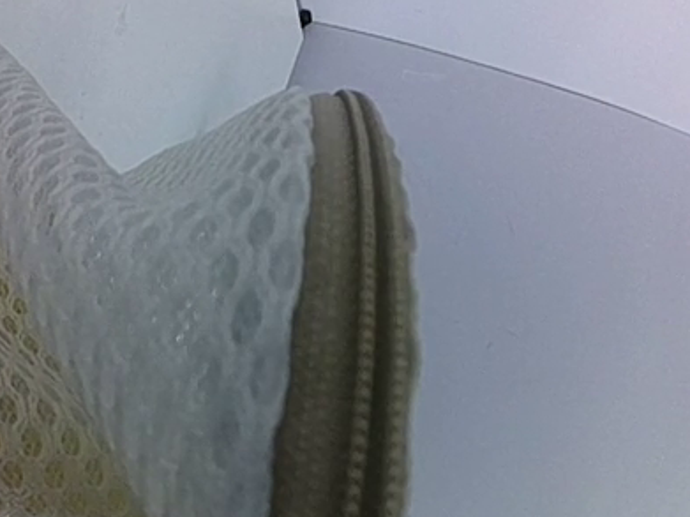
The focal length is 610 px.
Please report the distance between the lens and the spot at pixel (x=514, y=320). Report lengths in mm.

Approximately 835 mm.

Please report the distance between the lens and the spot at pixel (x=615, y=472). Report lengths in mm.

Approximately 794 mm.

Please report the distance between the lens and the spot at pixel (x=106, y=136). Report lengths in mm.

Approximately 383 mm.

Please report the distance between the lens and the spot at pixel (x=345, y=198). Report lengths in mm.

Approximately 93 mm.

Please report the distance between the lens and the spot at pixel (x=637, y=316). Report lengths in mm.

Approximately 832 mm.

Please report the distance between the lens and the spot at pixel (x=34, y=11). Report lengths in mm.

Approximately 263 mm.

